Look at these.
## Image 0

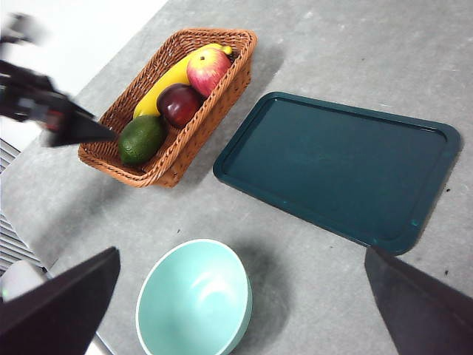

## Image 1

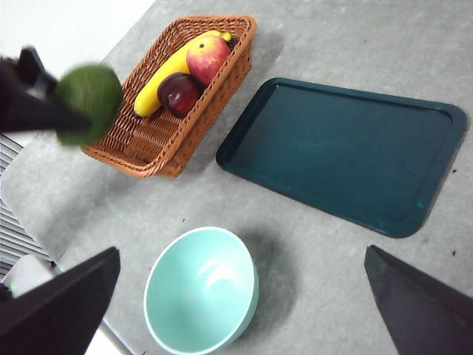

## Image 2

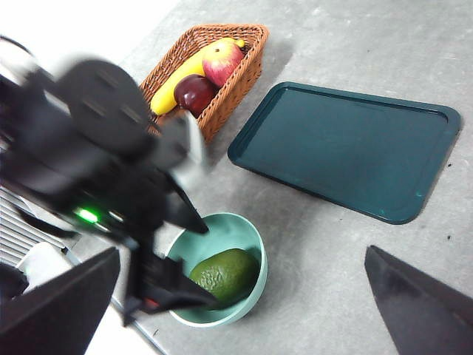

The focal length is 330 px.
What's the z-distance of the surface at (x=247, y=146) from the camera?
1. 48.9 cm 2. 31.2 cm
1
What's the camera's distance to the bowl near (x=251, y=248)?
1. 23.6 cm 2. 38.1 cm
2
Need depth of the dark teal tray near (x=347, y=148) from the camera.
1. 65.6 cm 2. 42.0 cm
2
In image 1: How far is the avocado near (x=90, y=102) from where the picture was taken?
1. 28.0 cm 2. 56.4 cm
1
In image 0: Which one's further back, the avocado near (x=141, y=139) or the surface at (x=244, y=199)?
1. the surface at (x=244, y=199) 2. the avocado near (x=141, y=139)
2
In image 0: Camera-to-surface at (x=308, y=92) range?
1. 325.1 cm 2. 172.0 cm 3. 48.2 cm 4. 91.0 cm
3
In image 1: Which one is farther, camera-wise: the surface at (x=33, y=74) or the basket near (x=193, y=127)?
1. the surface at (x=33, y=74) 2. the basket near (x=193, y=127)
2
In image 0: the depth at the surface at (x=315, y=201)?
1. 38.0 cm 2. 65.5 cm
1
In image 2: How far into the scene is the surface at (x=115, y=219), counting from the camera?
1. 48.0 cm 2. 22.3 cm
2
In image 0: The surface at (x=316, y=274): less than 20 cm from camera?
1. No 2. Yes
1
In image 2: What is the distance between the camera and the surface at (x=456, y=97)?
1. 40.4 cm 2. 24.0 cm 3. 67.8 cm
1
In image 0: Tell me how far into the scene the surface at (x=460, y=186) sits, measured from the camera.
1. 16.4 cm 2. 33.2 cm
2
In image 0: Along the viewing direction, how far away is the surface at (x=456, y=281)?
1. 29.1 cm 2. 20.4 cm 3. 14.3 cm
1
